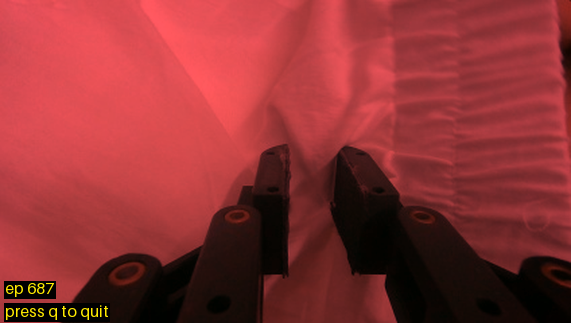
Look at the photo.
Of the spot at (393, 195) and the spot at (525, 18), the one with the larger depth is the spot at (525, 18).
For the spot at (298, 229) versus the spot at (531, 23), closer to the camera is the spot at (298, 229).
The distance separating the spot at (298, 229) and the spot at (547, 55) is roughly fourteen centimetres.
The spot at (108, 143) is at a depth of thirteen centimetres.
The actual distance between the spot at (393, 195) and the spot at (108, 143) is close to twelve centimetres.
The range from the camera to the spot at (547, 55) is thirteen centimetres.
